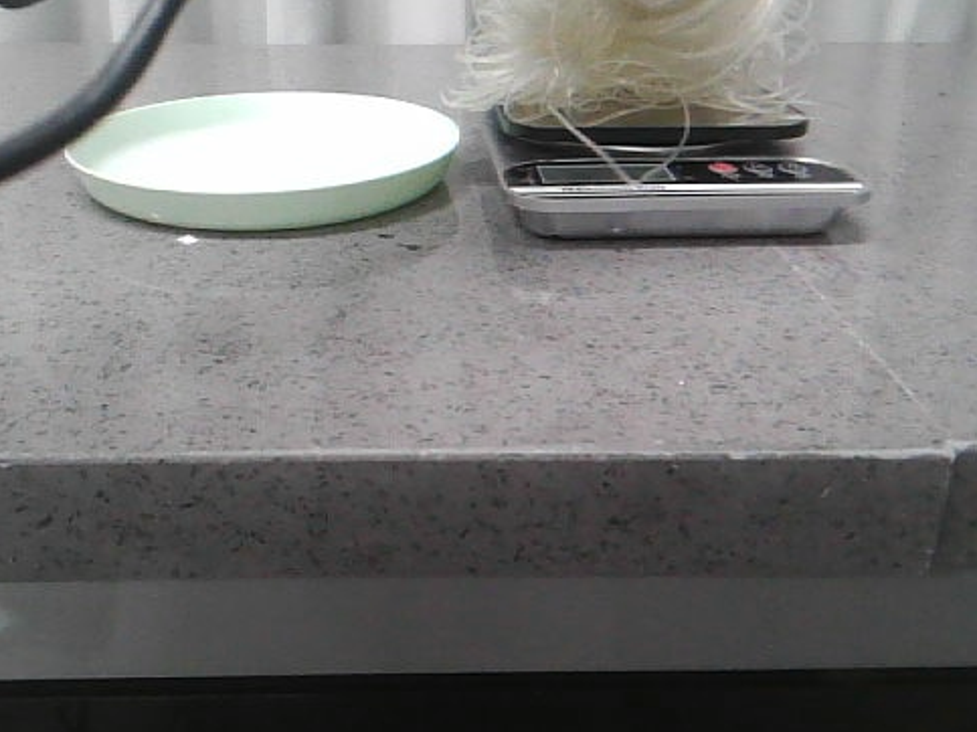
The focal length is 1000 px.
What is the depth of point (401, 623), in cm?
30.3
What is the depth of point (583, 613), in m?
0.302
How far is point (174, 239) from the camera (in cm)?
40.4
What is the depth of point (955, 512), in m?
0.270
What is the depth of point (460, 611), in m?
0.301
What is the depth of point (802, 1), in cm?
90.8
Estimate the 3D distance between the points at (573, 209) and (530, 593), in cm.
15.1
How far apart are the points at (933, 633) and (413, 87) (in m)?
0.660
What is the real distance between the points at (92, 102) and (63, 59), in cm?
5.9
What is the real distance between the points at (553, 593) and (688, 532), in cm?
5.1
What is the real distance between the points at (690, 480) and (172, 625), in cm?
16.0
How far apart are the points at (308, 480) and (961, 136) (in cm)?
88.0
